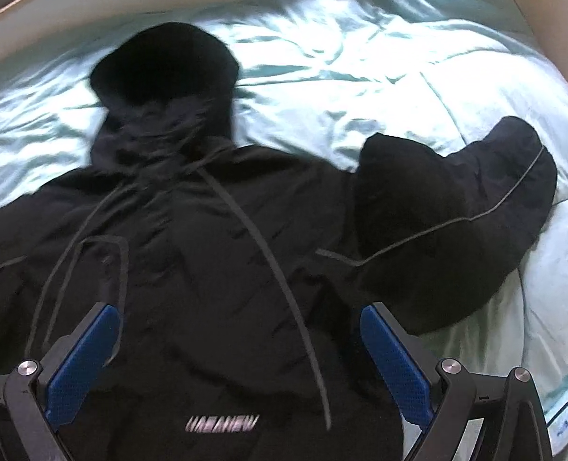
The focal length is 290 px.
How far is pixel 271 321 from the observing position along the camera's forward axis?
30.1cm

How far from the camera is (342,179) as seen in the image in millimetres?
382

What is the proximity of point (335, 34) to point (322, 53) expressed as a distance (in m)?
0.079

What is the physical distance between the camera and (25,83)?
429 millimetres

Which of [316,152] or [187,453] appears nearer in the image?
[187,453]

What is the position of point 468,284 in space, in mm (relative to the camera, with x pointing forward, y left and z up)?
(261, -197, -58)

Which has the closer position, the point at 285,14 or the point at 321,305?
the point at 321,305

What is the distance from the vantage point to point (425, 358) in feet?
0.258

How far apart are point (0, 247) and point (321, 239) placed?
466mm

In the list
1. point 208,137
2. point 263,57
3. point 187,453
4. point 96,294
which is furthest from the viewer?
point 263,57

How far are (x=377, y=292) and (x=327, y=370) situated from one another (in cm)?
9.6

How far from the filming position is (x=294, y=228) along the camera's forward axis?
35.1cm

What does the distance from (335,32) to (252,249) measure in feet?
1.601

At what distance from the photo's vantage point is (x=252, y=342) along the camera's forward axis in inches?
11.38

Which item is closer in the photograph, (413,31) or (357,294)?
(357,294)

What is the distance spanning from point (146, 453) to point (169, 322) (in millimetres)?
155

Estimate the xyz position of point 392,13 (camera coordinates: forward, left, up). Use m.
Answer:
(0.519, -0.280, 0.502)

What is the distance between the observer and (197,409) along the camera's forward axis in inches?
9.73

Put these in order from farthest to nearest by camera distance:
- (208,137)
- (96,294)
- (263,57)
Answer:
(263,57), (208,137), (96,294)

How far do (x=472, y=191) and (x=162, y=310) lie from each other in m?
0.412

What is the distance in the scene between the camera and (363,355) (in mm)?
282

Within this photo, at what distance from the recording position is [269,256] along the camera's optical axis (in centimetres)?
33.4

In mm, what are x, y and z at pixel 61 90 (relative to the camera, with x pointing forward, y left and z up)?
(431, 459, 296)
